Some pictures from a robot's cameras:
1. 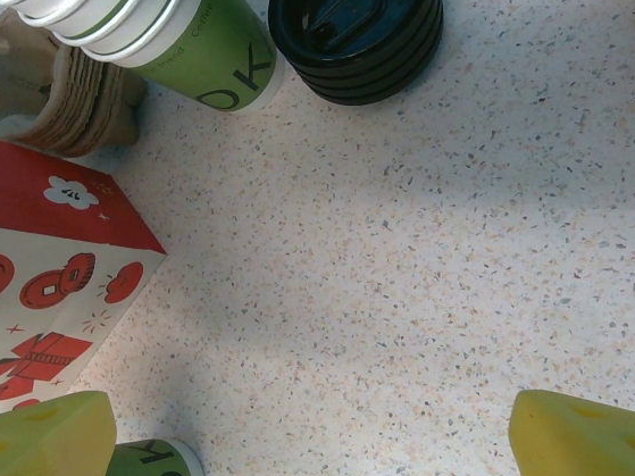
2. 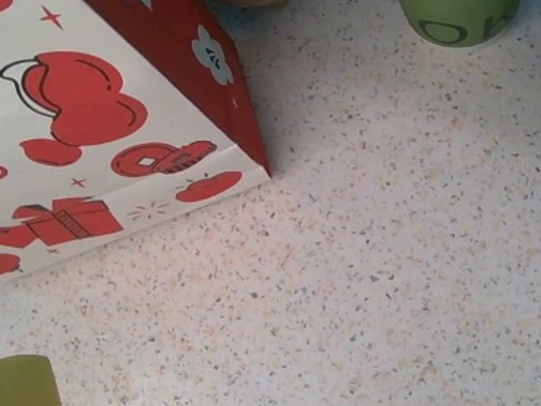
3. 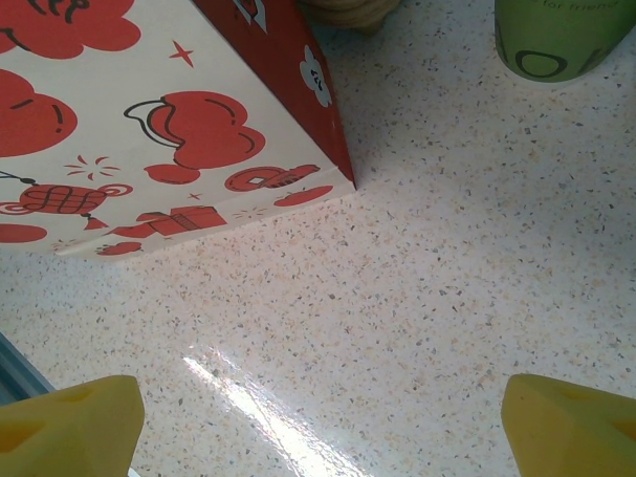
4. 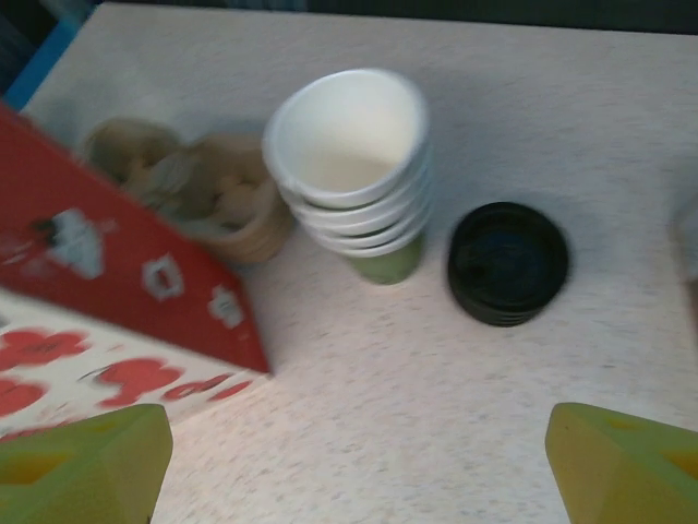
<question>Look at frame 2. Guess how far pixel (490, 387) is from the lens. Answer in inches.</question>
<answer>11.4 inches.</answer>
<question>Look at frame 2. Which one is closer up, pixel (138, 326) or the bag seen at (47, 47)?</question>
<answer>The bag seen at (47, 47).</answer>
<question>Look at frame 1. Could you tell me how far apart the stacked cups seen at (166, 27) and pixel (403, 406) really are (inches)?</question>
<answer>9.1 inches.</answer>
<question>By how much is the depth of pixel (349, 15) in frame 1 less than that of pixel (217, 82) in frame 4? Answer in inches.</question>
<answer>11.7 inches.</answer>
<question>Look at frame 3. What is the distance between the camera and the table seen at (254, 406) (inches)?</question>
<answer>10.9 inches.</answer>
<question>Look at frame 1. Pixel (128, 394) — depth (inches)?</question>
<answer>13.0 inches.</answer>
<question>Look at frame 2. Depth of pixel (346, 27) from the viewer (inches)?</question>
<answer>14.2 inches.</answer>
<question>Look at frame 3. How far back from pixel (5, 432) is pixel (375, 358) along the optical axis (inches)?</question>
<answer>7.5 inches.</answer>
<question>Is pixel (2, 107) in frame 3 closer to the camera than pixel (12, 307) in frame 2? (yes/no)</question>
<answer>Yes.</answer>
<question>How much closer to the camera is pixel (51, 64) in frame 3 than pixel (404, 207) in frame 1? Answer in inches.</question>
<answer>5.5 inches.</answer>
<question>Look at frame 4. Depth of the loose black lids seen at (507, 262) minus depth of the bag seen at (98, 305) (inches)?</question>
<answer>5.0 inches.</answer>
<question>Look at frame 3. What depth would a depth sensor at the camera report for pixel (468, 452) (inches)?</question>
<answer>9.3 inches.</answer>
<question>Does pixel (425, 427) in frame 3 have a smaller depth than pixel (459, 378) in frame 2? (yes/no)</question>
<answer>Yes.</answer>
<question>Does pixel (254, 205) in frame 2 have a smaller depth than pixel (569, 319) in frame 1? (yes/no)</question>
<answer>No.</answer>
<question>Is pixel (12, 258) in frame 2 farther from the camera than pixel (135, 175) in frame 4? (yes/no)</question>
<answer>No.</answer>
